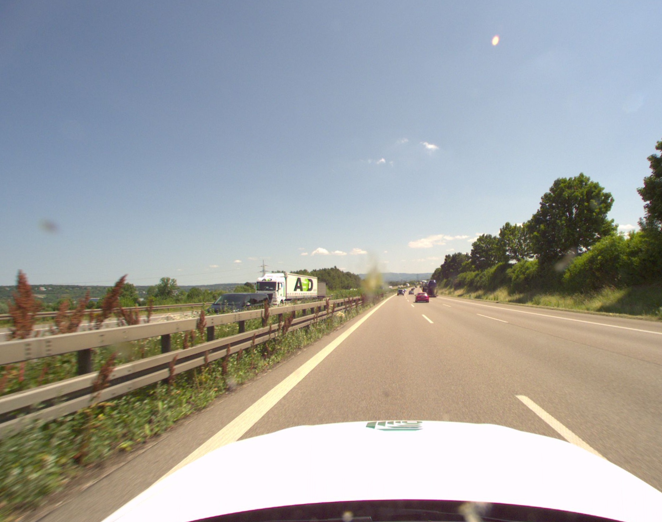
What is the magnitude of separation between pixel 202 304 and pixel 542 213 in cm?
4377

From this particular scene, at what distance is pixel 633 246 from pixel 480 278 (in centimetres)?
4859

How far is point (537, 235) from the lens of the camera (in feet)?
128

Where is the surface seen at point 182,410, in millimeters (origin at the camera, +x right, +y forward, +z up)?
(-1750, 4431, -1811)

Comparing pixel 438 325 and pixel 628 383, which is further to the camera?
pixel 438 325

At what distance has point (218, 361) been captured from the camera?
6491 millimetres

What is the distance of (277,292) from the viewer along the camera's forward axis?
3917cm

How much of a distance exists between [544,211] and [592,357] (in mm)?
40047

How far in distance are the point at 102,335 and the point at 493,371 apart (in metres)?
6.03

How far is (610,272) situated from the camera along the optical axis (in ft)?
89.3

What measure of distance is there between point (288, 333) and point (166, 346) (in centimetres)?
327

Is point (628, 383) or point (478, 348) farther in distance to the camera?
point (478, 348)

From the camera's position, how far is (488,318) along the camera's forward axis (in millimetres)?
17665

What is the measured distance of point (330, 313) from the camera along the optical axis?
46.7ft

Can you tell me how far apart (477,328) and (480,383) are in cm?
885

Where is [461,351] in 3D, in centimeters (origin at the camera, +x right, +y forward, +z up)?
(335, 825, -228)

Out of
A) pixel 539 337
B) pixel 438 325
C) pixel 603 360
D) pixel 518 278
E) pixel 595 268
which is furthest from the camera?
pixel 518 278

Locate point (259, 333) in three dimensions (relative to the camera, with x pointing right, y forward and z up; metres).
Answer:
(-1.51, 8.00, -1.62)

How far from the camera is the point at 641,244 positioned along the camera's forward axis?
24223mm

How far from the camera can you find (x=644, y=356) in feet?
22.0

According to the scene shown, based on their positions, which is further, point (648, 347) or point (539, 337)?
point (539, 337)

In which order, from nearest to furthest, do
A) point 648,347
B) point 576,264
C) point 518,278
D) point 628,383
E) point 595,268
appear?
point 628,383 → point 648,347 → point 595,268 → point 576,264 → point 518,278

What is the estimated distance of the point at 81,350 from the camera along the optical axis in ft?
13.1
